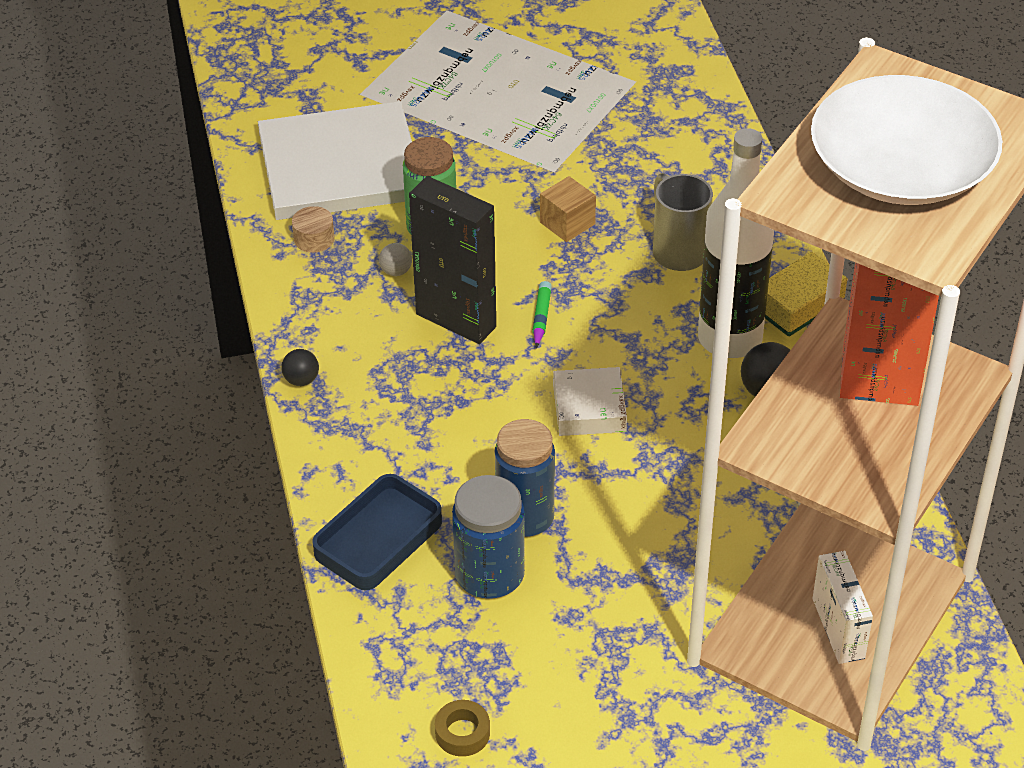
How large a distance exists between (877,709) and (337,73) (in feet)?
3.985

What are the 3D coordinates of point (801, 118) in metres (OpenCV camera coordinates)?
(0.560, -0.514, 4.232)

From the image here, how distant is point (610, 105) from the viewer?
2.845m

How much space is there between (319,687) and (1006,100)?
5.816 ft

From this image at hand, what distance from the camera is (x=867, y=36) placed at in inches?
173.42

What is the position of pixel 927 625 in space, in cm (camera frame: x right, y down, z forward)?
(42.8, 24.9, 225.5)

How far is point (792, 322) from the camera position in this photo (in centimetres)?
253.8

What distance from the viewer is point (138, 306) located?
389.5cm

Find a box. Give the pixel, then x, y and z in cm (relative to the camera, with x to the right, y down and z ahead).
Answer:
[589, 401], at (8.7, 2.0, 245.1)

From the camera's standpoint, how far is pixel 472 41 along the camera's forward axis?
2939 mm

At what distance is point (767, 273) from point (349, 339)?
493 mm

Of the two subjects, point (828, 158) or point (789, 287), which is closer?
point (828, 158)

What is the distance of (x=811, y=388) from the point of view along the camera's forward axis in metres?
2.061

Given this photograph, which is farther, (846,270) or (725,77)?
(846,270)

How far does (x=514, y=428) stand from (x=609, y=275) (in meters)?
0.401

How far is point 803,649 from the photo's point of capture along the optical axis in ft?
7.333

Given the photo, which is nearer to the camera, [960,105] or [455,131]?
[960,105]

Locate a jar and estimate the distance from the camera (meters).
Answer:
(488, 536), 2.217 meters

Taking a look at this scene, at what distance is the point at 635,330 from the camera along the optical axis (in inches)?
100.94
